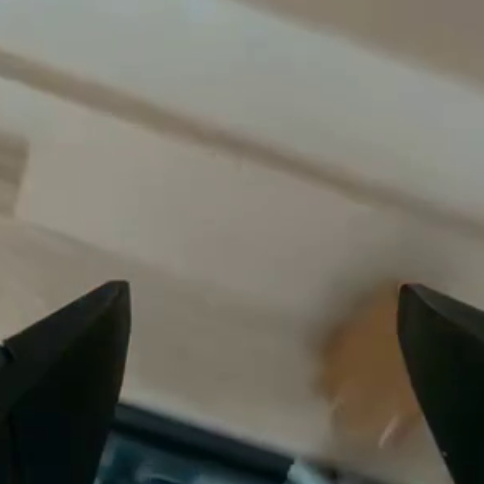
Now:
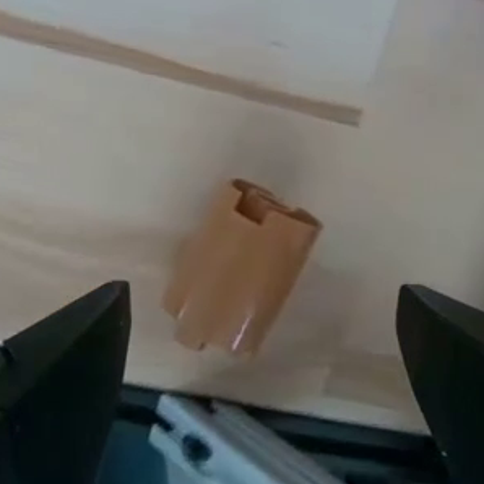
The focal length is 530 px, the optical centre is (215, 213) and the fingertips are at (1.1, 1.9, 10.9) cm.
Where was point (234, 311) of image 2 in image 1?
[388, 409]
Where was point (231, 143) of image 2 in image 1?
[388, 252]
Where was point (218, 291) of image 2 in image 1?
[374, 389]
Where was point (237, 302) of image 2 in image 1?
[386, 403]
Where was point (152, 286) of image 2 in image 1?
[304, 369]
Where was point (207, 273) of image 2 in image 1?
[364, 372]
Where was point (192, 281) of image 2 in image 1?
[346, 375]
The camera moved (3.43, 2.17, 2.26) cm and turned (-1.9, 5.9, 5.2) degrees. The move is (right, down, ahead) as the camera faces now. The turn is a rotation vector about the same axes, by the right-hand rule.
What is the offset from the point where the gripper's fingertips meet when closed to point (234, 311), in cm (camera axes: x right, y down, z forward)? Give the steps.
In image 1: (388, 409)
Lens distortion: small
Corrected for the turn = (388, 409) rotated by (1.9, -5.9, -5.2) degrees = (343, 371)
Parallax in x = 343 - 234 = 109 px
Pixels from centre = 343 - 215 = 128 px
Depth = (focal length * move right - pixels from centre * move ahead) / parallax = (530 * 3.43 - 128 * 2.26) / 109 = (1817.9 - 289.28) / 109 = 1528.62 / 109 = 14.0 cm
Right of the camera = (x - centre x) * depth / focal length = (234 - 215) * 14.0 / 530 = 0.5 cm
Down from the camera = (y - centre y) * depth / focal length = (311 - 213) * 14.0 / 530 = 2.6 cm
From the fingertips = (right, down, depth) - fingertips = (0.5, 2.6, 14.0) - (1.1, 1.9, 10.9) = (-0.6, 0.7, 3.1) cm
Would the fingertips close on that exact spot? no
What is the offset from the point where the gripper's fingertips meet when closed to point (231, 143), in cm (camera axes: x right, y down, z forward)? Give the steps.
In image 1: (388, 252)
Lens distortion: small
Corrected for the turn = (388, 252) rotated by (1.9, -5.9, -5.2) degrees = (331, 221)
Parallax in x = 331 - 231 = 100 px
Pixels from centre = 331 - 215 = 116 px
Depth = (focal length * move right - pixels from centre * move ahead) / parallax = (530 * 3.43 - 116 * 2.26) / 100 = (1817.9 - 262.16) / 100 = 1555.74 / 100 = 15.6 cm
Right of the camera = (x - centre x) * depth / focal length = (231 - 215) * 15.6 / 530 = 0.5 cm
Down from the camera = (y - centre y) * depth / focal length = (143 - 213) * 15.6 / 530 = -2.1 cm
From the fingertips = (right, down, depth) - fingertips = (0.5, -2.1, 15.6) - (1.1, 1.9, 10.9) = (-0.6, -4.0, 4.7) cm
Would the fingertips close on that exact spot? no
